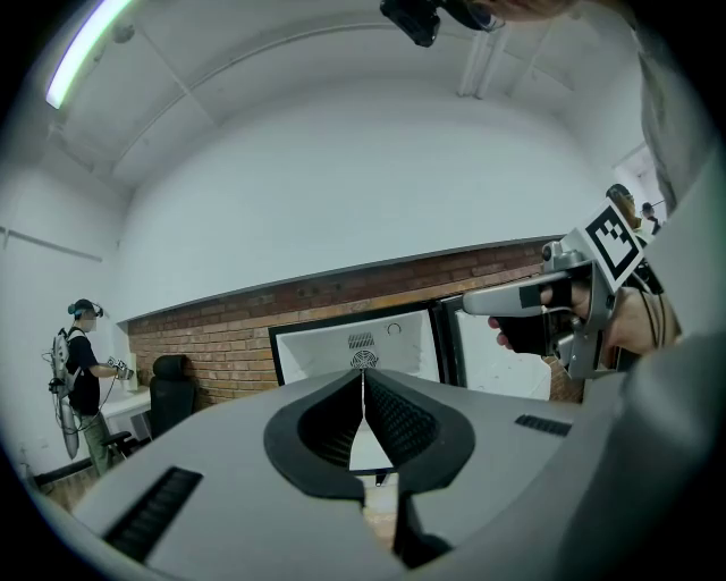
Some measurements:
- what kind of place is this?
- Indoor room with white and brick walls
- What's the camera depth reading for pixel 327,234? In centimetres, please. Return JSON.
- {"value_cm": 72.1}
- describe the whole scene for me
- A wide fisheye view looks past a gripper with dark textured jaws toward an open white-lined compartment with a dark frame, set against a low brick wall with white wall above. On the right, a hand holds a grey device with a black and white square marker on it. On the left, a person wearing headgear and a backpack stands near a white desk and a dark office chair.
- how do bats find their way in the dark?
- Many bats use echolocation, making calls and listening for the echoes.
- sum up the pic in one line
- A gripper's-eye fisheye view of a room where people are using handheld devices, with an open white-lined compartment straight ahead.
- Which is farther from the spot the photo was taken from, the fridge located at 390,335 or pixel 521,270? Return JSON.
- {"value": "pixel 521,270"}
